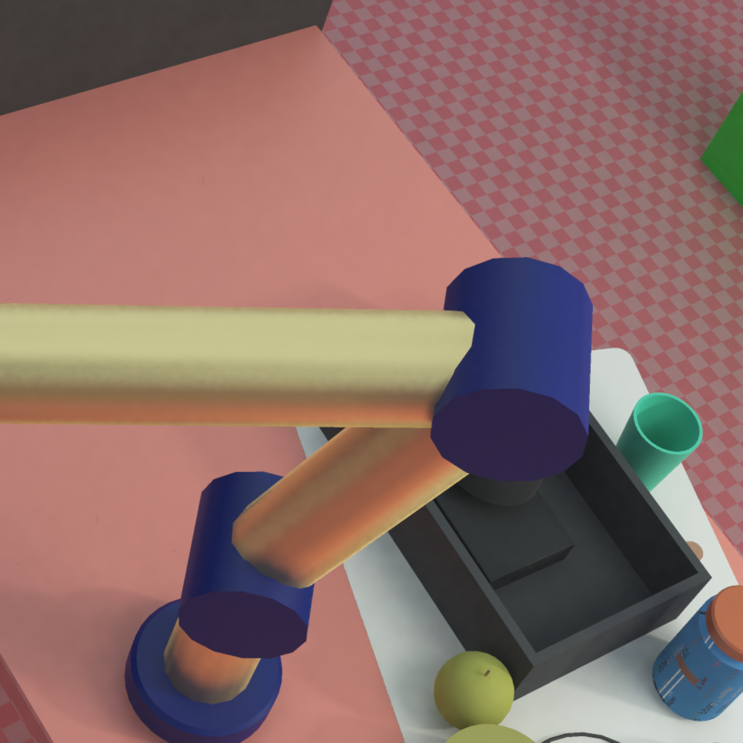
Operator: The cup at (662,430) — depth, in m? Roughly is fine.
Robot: About 1.6 m
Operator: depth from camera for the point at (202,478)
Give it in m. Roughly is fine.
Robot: About 1.5 m
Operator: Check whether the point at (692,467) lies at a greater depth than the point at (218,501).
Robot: Yes
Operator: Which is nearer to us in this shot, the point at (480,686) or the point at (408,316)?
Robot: The point at (408,316)
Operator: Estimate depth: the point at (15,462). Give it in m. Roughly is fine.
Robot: About 1.5 m
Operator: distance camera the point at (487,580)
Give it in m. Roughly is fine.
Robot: About 1.5 m
